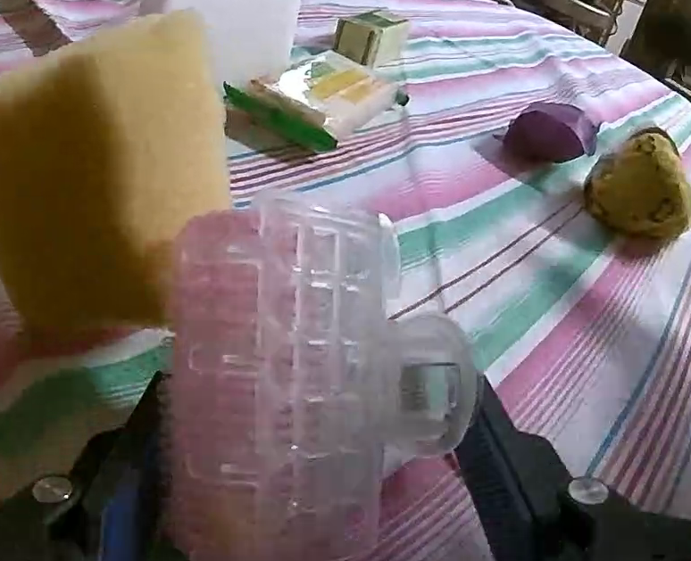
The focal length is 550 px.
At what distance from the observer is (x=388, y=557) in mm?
112

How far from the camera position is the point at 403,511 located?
12.1 cm

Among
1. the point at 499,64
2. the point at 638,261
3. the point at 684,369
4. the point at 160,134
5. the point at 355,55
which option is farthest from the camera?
the point at 499,64

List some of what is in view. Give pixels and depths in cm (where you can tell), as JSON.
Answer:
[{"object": "small green box", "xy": [370, 37], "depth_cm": 34.2}, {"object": "white foam block", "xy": [231, 19], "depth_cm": 23.2}, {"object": "clear pink plastic lint roller", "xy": [286, 398]}, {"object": "yellow sponge", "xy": [88, 176], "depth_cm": 10.2}, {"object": "green-edged snack packet", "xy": [320, 95], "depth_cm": 25.0}]

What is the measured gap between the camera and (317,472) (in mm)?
94

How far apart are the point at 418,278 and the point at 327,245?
91mm

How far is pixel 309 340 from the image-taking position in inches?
3.82

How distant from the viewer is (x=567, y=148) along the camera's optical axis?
28.6 centimetres

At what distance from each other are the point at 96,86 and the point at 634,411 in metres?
0.18

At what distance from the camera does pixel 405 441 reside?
101 millimetres

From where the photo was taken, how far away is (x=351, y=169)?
0.774 ft

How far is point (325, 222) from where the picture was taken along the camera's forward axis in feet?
0.34

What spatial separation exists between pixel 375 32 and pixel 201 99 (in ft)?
0.85

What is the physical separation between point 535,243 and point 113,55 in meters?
0.19

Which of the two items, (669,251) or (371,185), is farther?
(669,251)

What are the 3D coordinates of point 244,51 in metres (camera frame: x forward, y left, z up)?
(0.249, 0.049, 0.112)

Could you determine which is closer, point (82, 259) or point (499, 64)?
point (82, 259)

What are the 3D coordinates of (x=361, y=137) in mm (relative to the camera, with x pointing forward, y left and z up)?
(263, -8, 70)
